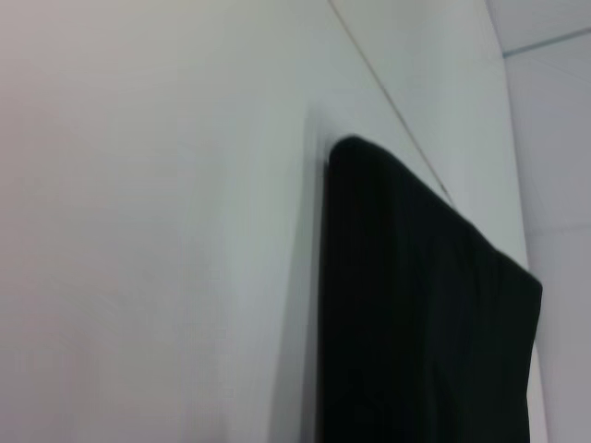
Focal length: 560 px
which is deeper the spot at pixel 355,119 or the spot at pixel 115,384
the spot at pixel 355,119

Compute the norm of the vector from the spot at pixel 297,424 to the spot at pixel 383,257.
8.1cm

At what distance from the camera does the spot at pixel 297,424 appear?
21.8cm

